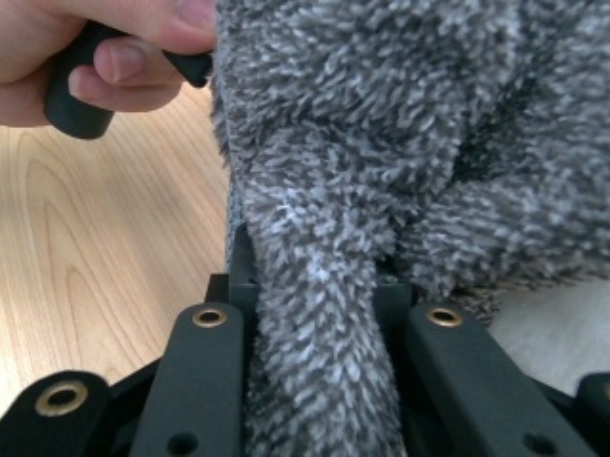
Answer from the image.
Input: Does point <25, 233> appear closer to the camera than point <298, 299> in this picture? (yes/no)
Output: No.
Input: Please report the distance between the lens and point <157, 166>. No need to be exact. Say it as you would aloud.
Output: Two hundred thirty-four millimetres.
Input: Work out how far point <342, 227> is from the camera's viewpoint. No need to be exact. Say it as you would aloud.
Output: Seventy-seven millimetres.
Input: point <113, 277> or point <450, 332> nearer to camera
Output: Point <450, 332>.
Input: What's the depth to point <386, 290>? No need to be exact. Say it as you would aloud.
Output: Eighty millimetres.
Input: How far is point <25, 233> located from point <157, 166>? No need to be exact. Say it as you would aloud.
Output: Seventy-nine millimetres.
